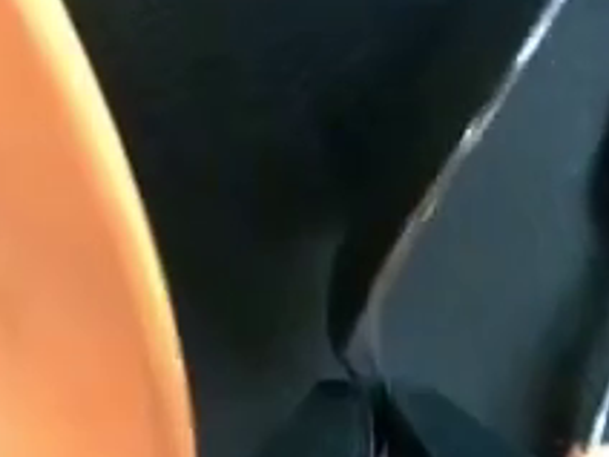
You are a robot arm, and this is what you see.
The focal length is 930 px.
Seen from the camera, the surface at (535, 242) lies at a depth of 0.117 meters.
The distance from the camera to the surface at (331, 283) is 0.112 meters.
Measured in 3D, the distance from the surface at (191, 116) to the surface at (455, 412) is 0.041 meters.
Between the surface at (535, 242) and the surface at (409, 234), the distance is 0.019 meters.
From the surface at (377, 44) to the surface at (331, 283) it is 0.029 meters.
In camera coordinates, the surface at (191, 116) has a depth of 0.098 meters.
